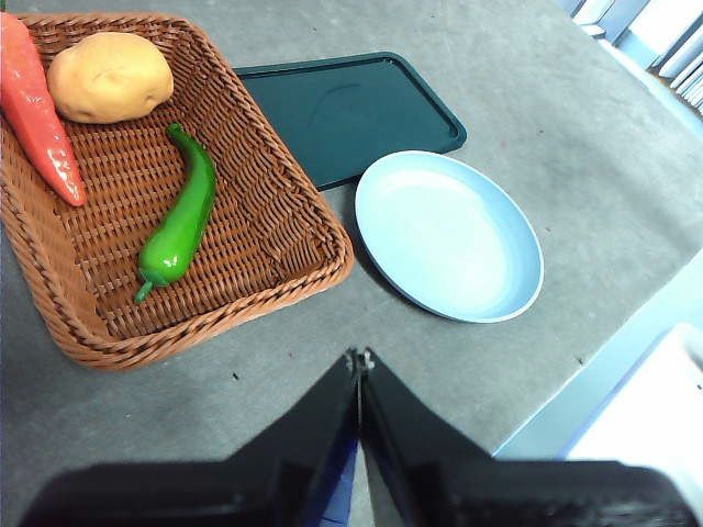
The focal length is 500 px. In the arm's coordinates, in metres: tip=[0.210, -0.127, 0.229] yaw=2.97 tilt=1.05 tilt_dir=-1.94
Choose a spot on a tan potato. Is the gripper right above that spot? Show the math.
Tan potato: pixel (110, 76)
Going straight down, the gripper lands at: (241, 525)
Offset right in the image ~ -0.145 m
Offset up in the image ~ 0.276 m
Image right, in the arm's axes = (cos(yaw), sin(yaw)) = (cos(2.97), sin(2.97)) = (-0.985, 0.171)
Image up, in the arm's axes = (-sin(yaw), cos(yaw)) = (-0.171, -0.985)
Move = offset right * image right + offset up * image up = -0.145 * (-0.985, 0.171) + 0.276 * (-0.171, -0.985) = (0.096, -0.297) m
Target = tip + move = (0.210, -0.127) + (0.096, -0.297) = (0.306, -0.424) m
Length of the move = sqrt(0.096**2 + (-0.297)**2) = 0.312 m
Lined up (within 0.02 m)? 0.312 >= 0.02, so no
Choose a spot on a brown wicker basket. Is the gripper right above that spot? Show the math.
Brown wicker basket: pixel (289, 210)
Going straight down, the gripper lands at: (241, 525)
Offset right in the image ~ 0.000 m
Offset up in the image ~ 0.211 m
Image right, in the arm's axes = (cos(yaw), sin(yaw)) = (cos(2.97), sin(2.97)) = (-0.985, 0.171)
Image up, in the arm's axes = (-sin(yaw), cos(yaw)) = (-0.171, -0.985)
Move = offset right * image right + offset up * image up = 0.000 * (-0.985, 0.171) + 0.211 * (-0.171, -0.985) = (-0.036, -0.208) m
Target = tip + move = (0.210, -0.127) + (-0.036, -0.208) = (0.174, -0.335) m
Length of the move = sqrt((-0.036)**2 + (-0.208)**2) = 0.211 m
Lined up (within 0.02 m)? 0.211 >= 0.02, so no
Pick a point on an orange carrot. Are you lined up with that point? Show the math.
Orange carrot: pixel (35, 113)
Going straight down, the gripper lands at: (241, 525)
Offset right in the image ~ -0.180 m
Offset up in the image ~ 0.229 m
Image right, in the arm's axes = (cos(yaw), sin(yaw)) = (cos(2.97), sin(2.97)) = (-0.985, 0.171)
Image up, in the arm's axes = (-sin(yaw), cos(yaw)) = (-0.171, -0.985)
Move = offset right * image right + offset up * image up = -0.180 * (-0.985, 0.171) + 0.229 * (-0.171, -0.985) = (0.138, -0.256) m
Target = tip + move = (0.210, -0.127) + (0.138, -0.256) = (0.348, -0.383) m
Length of the move = sqrt(0.138**2 + (-0.256)**2) = 0.291 m
Lined up (within 0.02 m)? 0.291 >= 0.02, so no
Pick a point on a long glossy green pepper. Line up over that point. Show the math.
Long glossy green pepper: pixel (179, 219)
Going straight down, the gripper lands at: (241, 525)
Offset right in the image ~ -0.076 m
Offset up in the image ~ 0.180 m
Image right, in the arm's axes = (cos(yaw), sin(yaw)) = (cos(2.97), sin(2.97)) = (-0.985, 0.171)
Image up, in the arm's axes = (-sin(yaw), cos(yaw)) = (-0.171, -0.985)
Move = offset right * image right + offset up * image up = -0.076 * (-0.985, 0.171) + 0.180 * (-0.171, -0.985) = (0.044, -0.190) m
Target = tip + move = (0.210, -0.127) + (0.044, -0.190) = (0.254, -0.317) m
Length of the move = sqrt(0.044**2 + (-0.190)**2) = 0.195 m
Lined up before the move (within 0.02 m)? 0.195 >= 0.02, so no
